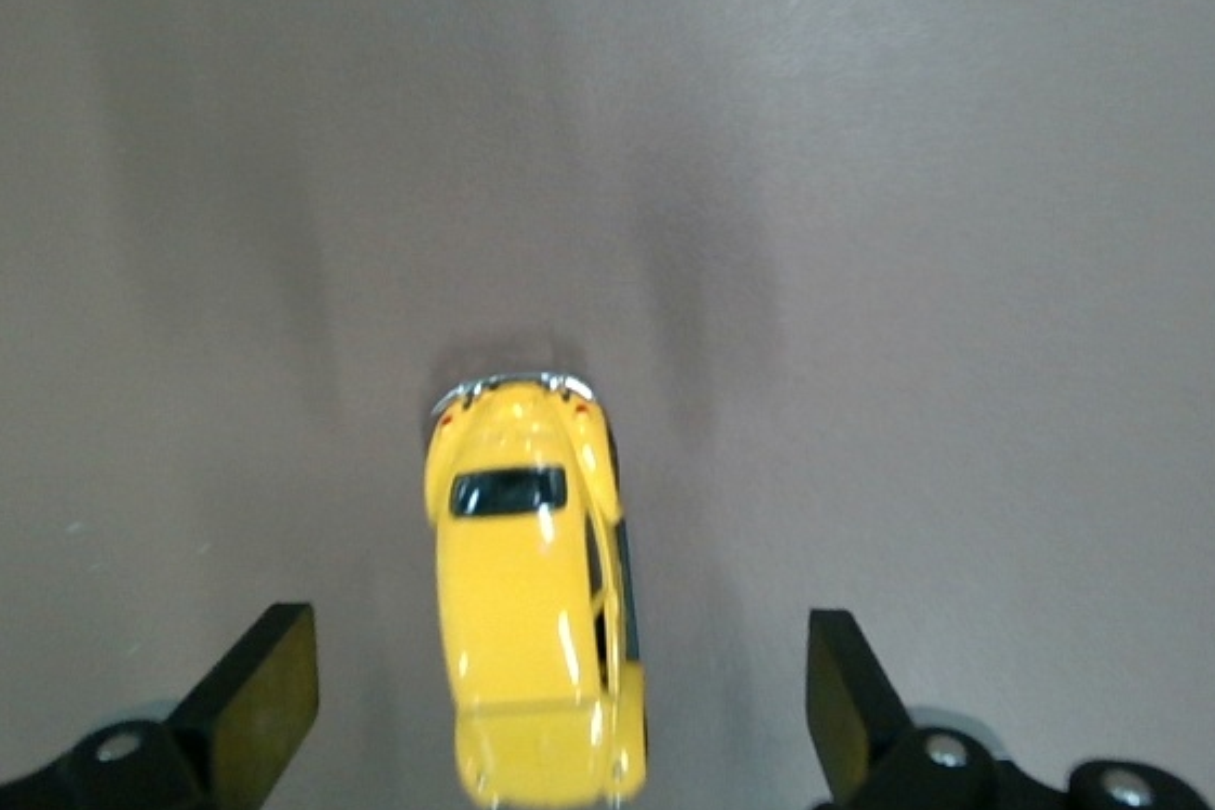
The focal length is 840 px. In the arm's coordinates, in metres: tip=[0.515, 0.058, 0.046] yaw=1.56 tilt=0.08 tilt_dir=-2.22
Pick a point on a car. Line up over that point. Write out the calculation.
Car: at (520, 477)
Spot straight below the gripper: (580, 590)
Gap right in the image: about -0.013 m
Gap up in the image: about 0.025 m
Image right, in the arm's axes = (cos(yaw), sin(yaw)) = (cos(1.56), sin(1.56)) = (0.011, 1.000)
Image up, in the arm's axes = (-sin(yaw), cos(yaw)) = (-1.000, 0.011)
Move = gap right * image right + gap up * image up = -0.013 * (0.011, 1.000) + 0.025 * (-1.000, 0.011) = (-0.025, -0.013) m
New position = tip + move = (0.515, 0.058) + (-0.025, -0.013) = (0.490, 0.045) m
Length of the move = sqrt((-0.025)^2 + (-0.013)^2) = 0.028 m
Lined up already (within 0.02 m)? 0.028 >= 0.02, so no
